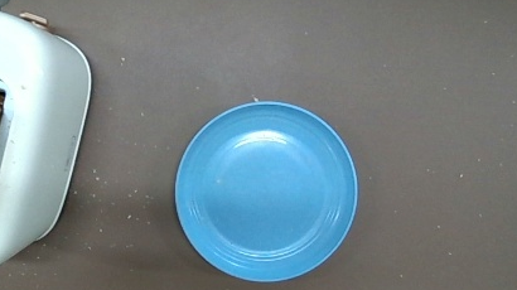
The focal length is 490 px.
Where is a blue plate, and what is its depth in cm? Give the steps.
Pixel: (267, 185)
Edges: (175, 191), (357, 191)
Size in pixels = 357 - 175 = 182 px
Physical size ~ 19.7 cm
Distance = focal length * physical size / size in pixels = 490 * 19.7 / 182 = 53.0 cm
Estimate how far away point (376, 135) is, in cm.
55.0
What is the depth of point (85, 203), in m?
0.553
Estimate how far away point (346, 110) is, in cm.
54.8
